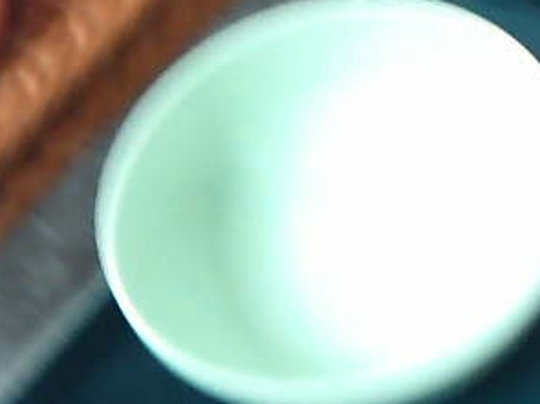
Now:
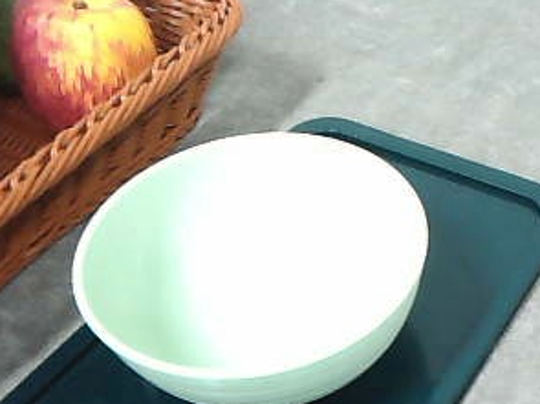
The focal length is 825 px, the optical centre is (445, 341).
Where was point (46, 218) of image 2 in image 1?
[89, 112]
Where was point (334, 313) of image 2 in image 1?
[445, 255]
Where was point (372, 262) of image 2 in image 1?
[497, 192]
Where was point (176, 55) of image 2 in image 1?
out of view
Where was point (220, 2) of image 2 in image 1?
out of view
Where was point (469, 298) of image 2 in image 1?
out of view
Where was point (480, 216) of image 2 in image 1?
out of view
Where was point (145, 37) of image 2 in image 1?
out of view
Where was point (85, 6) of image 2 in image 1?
out of view
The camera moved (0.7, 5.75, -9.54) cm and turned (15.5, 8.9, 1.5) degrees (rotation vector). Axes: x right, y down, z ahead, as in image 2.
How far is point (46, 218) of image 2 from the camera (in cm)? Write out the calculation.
Match in image 1: (89, 112)
Lens distortion: small
With the camera's turn undone = (89, 112) rotated by (-15.5, -8.9, -1.5) degrees = (-62, 343)
Shift in y = 343 - 218 = 125 px
Pixels from centre = 343 - 341 = 2 px
Depth = (focal length * move down - pixels from centre * move ahead) / shift = (825 * 5.75 - 2 * (-9.54)) / 125 = (4743.75 - (-19.08)) / 125 = 4762.83 / 125 = 38.1 cm
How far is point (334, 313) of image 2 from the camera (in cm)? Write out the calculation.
Match in image 1: (445, 255)
Lens distortion: small
With the camera's turn undone = (445, 255) rotated by (-15.5, -8.9, -1.5) degrees = (315, 482)
Shift in y = 482 - 313 = 169 px
Pixels from centre = 482 - 341 = 141 px
Depth = (focal length * move down - pixels from centre * move ahead) / shift = (825 * 5.75 - 141 * (-9.54)) / 169 = (4743.75 - (-1345.14)) / 169 = 6088.89 / 169 = 36.0 cm
